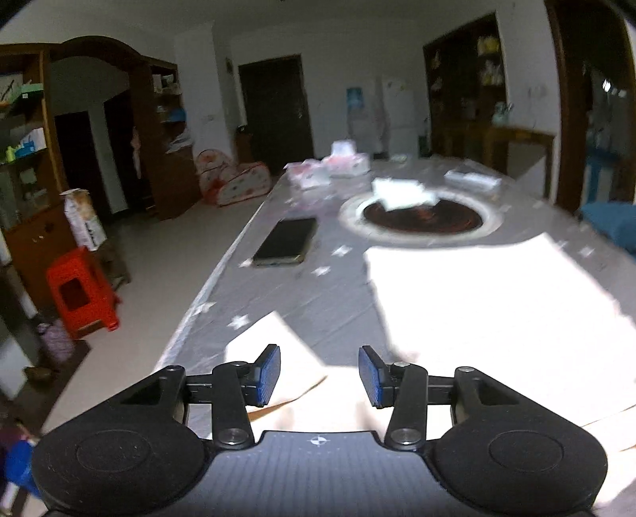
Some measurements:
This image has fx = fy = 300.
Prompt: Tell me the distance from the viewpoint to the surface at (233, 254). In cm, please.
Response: 46

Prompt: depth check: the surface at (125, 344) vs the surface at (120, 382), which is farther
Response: surface at (125, 344)

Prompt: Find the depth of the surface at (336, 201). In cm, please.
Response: 63

